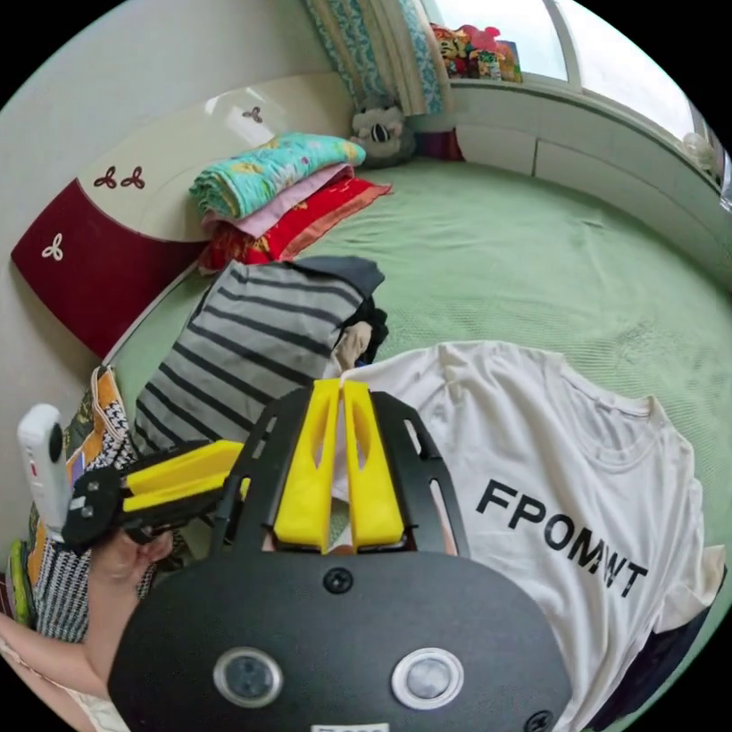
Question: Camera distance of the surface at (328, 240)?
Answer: 682 mm

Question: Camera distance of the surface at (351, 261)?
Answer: 304 mm

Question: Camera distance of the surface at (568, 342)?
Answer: 340 mm

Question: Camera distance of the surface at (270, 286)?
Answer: 320 mm

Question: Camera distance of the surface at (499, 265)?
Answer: 476 mm

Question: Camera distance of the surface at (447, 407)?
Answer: 322 mm

